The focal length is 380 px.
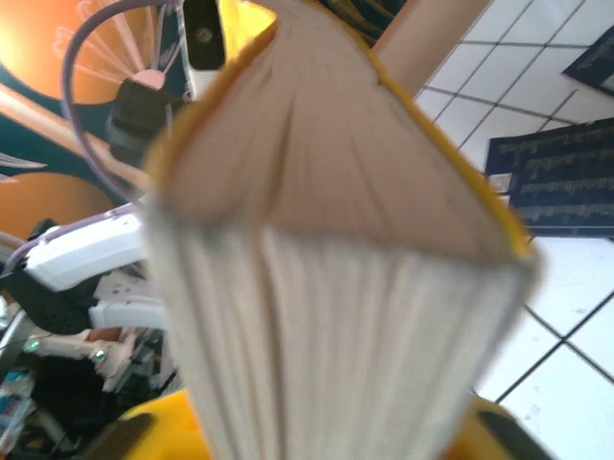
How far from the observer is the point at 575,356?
1.095ft

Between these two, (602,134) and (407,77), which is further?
(407,77)

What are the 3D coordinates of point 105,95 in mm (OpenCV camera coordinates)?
(-345, -238, 643)

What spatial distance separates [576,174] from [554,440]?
0.853ft

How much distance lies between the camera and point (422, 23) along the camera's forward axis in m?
0.723

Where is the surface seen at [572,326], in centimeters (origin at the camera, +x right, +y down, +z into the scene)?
(24.5, 8.5, 34.6)

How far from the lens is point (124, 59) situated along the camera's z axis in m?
0.629

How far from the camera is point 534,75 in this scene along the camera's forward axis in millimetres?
524

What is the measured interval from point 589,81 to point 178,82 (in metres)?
0.608

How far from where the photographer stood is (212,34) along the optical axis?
0.231 meters

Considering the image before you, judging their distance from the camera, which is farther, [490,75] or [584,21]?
[490,75]

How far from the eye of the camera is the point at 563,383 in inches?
13.03

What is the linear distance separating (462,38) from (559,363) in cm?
60.7

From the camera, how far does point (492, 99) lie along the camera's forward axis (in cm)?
56.6

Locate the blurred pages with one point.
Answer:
(336, 288)

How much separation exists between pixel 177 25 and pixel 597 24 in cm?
61.2

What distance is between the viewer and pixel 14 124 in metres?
0.624

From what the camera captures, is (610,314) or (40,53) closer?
(610,314)
